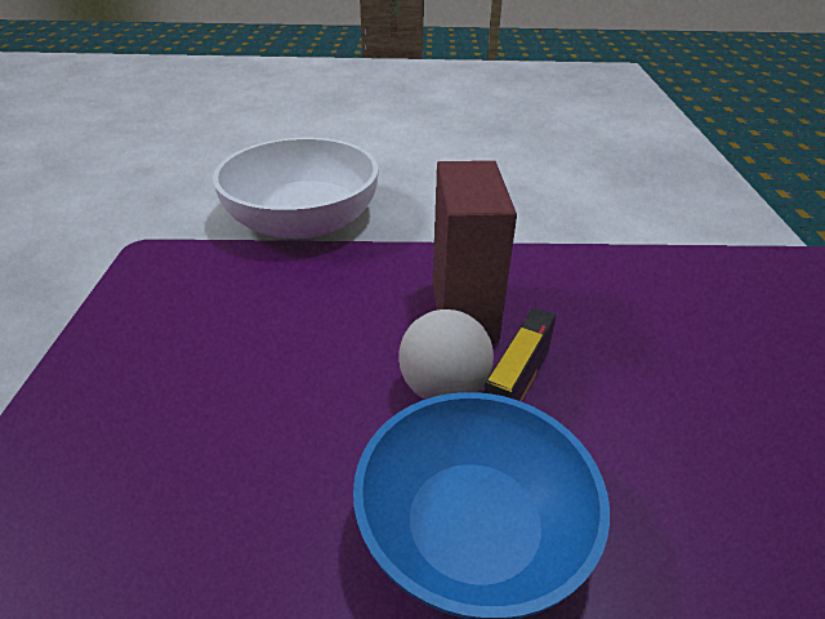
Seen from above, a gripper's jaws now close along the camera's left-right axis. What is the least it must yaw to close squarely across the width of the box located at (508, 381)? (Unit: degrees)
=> 29
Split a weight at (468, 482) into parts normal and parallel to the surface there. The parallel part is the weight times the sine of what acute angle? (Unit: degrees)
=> 0
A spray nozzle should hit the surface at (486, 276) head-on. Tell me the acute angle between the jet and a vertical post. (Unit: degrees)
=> 90
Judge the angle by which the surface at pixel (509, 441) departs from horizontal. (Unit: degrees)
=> 46
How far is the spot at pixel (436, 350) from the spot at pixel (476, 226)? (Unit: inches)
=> 2
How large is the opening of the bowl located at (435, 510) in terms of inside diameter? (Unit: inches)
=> 3
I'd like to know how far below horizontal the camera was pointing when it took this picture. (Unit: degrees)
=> 39
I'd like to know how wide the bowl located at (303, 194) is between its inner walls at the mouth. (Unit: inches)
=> 4
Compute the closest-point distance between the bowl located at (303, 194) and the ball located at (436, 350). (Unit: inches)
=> 4
